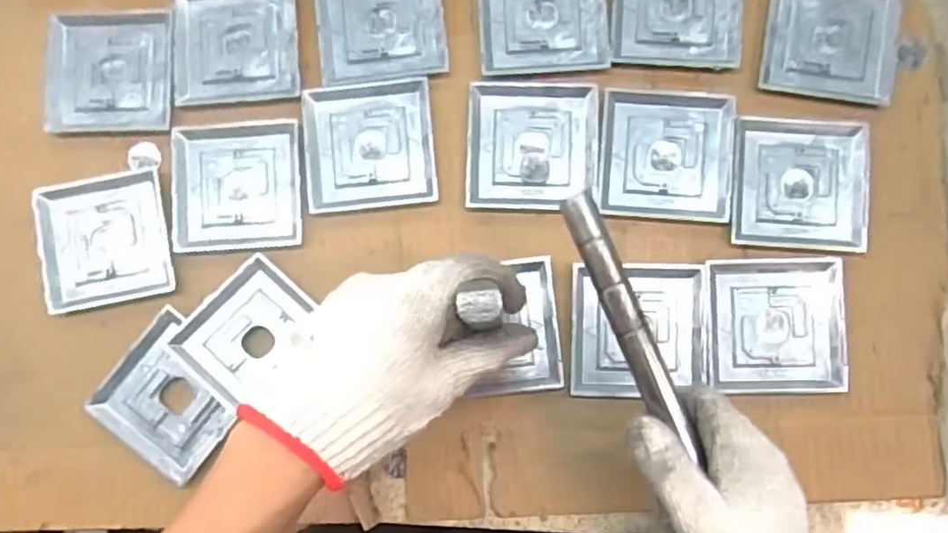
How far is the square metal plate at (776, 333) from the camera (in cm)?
43.7
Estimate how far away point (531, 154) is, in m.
0.45
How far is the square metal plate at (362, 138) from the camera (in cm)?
45.9
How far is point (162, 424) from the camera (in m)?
0.44
